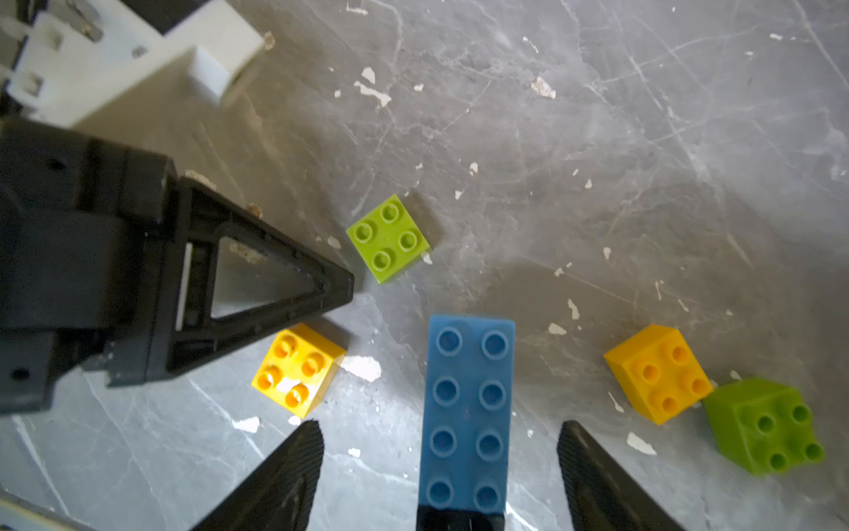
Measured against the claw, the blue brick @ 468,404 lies right.
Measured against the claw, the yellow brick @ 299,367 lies left.
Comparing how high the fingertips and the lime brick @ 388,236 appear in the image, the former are lower.
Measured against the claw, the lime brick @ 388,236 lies left.
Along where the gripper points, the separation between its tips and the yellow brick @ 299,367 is 0.05 metres.
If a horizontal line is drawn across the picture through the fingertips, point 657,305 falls above it.
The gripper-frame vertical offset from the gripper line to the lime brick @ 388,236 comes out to 0.03 metres up.
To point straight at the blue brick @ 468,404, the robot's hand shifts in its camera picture up.
